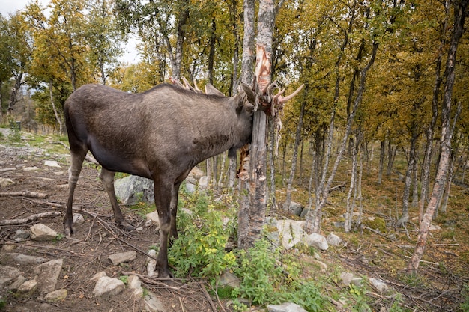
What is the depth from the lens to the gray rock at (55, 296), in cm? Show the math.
Edge pixels: (44, 298), (67, 292)
Actual size parallel to the image plane ≈ 34.0 cm
Size in the image = √((67 - 44)² + (298 - 292)²) = 24 px
Focal length ≈ 240 px
Distance = focal length × actual size / size in the image = 240 × 34.0 / 24 = 340.0 cm
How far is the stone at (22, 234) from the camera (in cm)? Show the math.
Edge pixels: (14, 234), (30, 235)
Actual size parallel to the image plane ≈ 30.1 cm
Size in the image = √((30 - 14)² + (235 - 234)²) = 16 px
Distance = focal length × actual size / size in the image = 240 × 30.1 / 16 = 451.5 cm
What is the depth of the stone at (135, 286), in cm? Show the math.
Edge pixels: (131, 275), (138, 298)
Actual size parallel to the image plane ≈ 37.3 cm
Size in the image = √((138 - 131)² + (298 - 275)²) = 24 px
Distance = focal length × actual size / size in the image = 240 × 37.3 / 24 = 373.0 cm
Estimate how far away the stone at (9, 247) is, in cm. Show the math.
Edge pixels: (1, 246), (16, 246)
Actual size parallel to the image plane ≈ 25.5 cm
Size in the image = 16 - 1 = 15 px
Distance = focal length × actual size / size in the image = 240 × 25.5 / 15 = 408.0 cm
